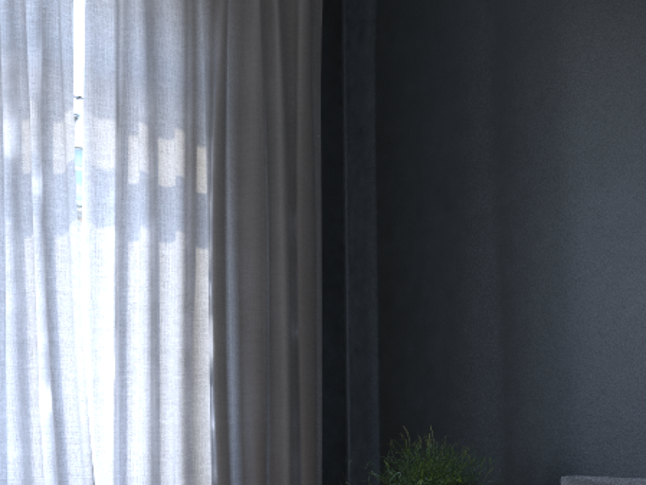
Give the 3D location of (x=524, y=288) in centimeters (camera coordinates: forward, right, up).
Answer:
(424, 67, -15)

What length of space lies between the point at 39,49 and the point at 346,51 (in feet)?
4.52

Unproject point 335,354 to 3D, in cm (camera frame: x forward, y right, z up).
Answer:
(496, 5, -43)

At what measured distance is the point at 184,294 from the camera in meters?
4.40

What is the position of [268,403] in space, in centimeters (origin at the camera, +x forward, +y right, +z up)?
(452, -19, -57)

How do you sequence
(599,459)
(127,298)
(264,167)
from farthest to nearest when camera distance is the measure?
(264,167) → (127,298) → (599,459)

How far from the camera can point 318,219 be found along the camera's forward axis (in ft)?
15.8

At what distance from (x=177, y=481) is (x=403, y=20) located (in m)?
1.91

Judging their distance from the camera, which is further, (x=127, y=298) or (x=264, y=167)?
(x=264, y=167)

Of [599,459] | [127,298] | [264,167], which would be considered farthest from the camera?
[264,167]

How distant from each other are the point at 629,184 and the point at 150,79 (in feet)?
5.37

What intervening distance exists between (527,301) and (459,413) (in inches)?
19.7

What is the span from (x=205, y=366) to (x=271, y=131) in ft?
2.97

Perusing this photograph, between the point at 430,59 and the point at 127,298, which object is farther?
the point at 430,59

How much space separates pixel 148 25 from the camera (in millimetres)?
4458

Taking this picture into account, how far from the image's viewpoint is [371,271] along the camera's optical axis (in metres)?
4.92

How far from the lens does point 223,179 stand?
14.8ft

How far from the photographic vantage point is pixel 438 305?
15.0 ft

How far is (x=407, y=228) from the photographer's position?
4.77 m

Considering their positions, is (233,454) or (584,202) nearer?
(584,202)

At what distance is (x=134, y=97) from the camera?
4.35m

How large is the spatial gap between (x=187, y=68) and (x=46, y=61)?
0.53 m

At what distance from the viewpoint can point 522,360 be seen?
421 centimetres
